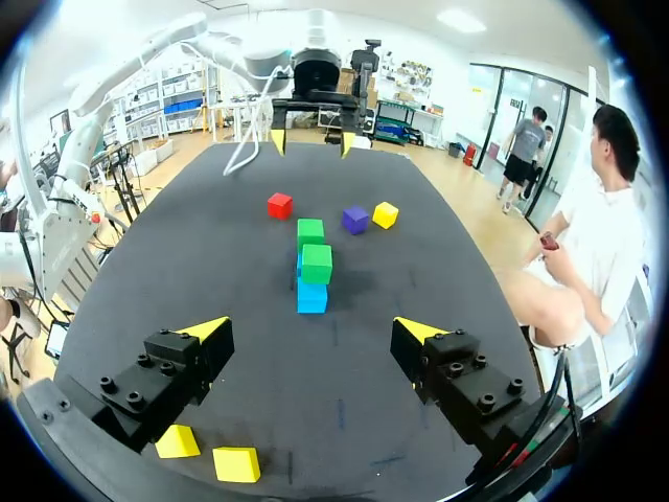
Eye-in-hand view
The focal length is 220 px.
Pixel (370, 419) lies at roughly 151 millimetres from the camera.
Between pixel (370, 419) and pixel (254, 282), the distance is 202 millimetres.
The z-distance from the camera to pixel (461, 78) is 3073 millimetres.
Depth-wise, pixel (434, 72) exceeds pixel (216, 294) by 2900 millimetres.
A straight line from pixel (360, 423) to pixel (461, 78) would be 5694 millimetres long.
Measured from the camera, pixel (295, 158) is 564 millimetres away.
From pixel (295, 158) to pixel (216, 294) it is 438 millimetres.
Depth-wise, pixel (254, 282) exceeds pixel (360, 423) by 111 millimetres.
